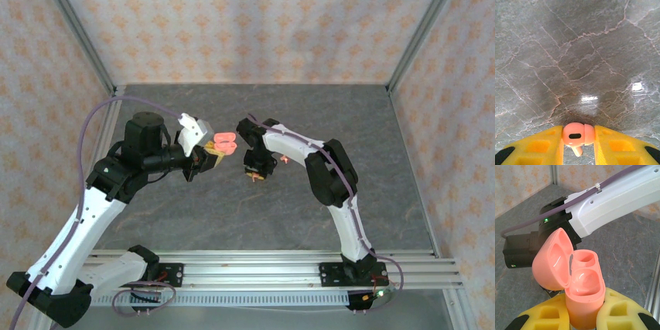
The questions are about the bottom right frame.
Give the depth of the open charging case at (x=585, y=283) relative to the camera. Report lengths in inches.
3.0 inches
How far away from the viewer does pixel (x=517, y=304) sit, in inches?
15.8 inches
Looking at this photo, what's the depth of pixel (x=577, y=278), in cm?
7.8 centimetres
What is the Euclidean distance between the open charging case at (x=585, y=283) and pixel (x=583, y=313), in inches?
0.6 inches
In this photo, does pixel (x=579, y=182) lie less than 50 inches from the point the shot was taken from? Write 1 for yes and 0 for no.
1
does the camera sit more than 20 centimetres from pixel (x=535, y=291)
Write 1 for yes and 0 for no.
1
